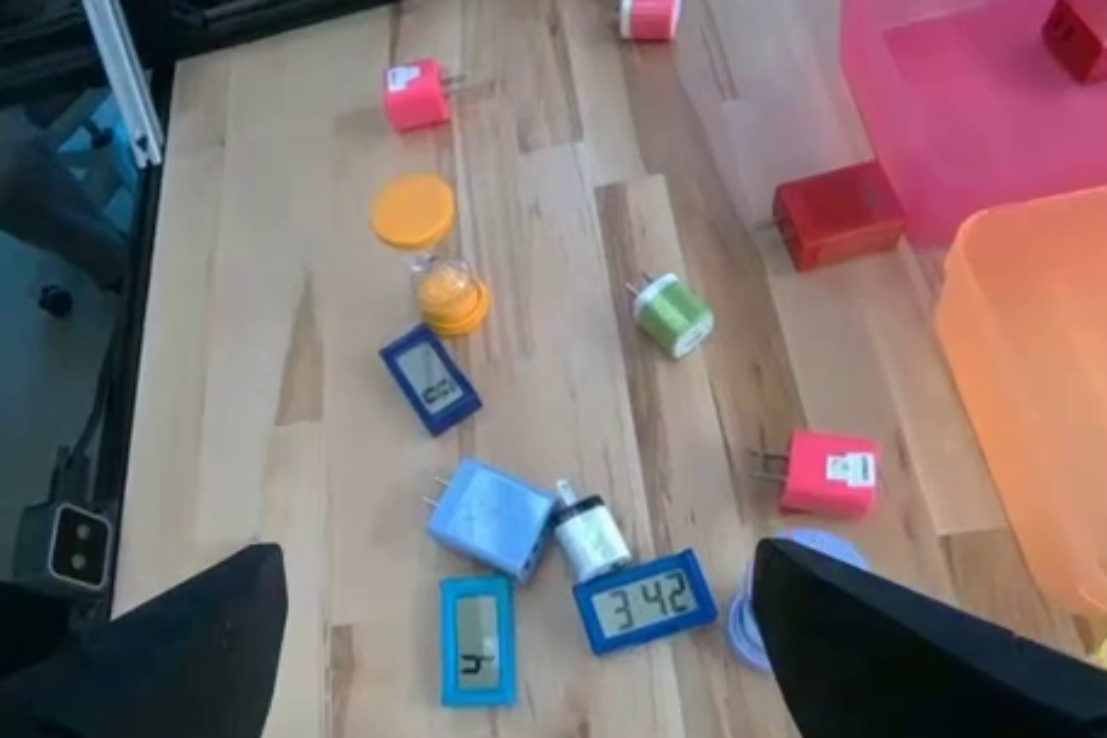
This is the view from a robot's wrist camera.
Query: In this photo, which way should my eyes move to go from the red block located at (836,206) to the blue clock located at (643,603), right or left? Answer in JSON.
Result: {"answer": "left"}
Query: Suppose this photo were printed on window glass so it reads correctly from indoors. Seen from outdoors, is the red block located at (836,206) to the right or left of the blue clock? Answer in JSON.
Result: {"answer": "left"}
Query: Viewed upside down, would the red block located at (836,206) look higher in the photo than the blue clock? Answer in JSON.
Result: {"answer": "no"}
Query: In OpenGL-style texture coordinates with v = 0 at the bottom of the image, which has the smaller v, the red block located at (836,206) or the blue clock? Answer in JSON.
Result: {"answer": "the blue clock"}
